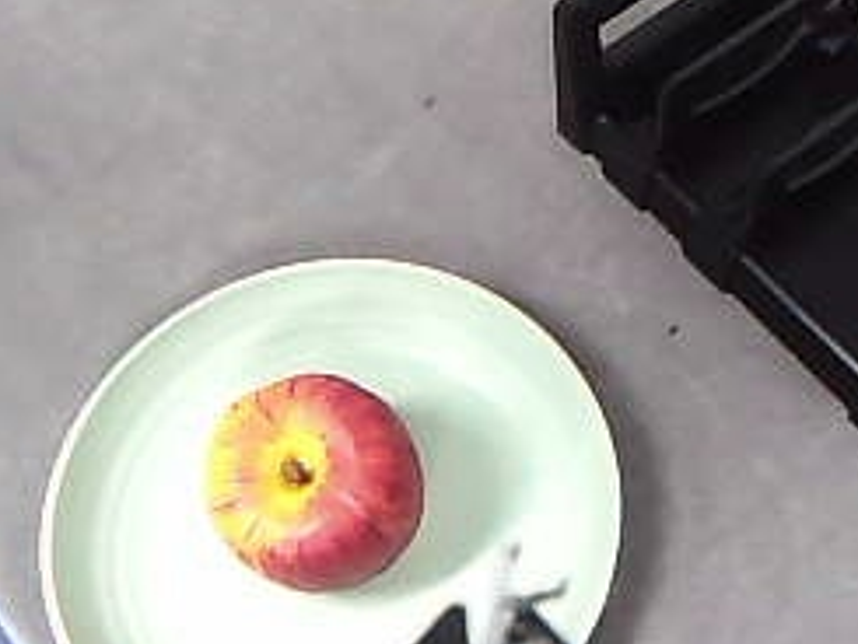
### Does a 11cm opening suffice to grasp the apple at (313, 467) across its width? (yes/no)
yes

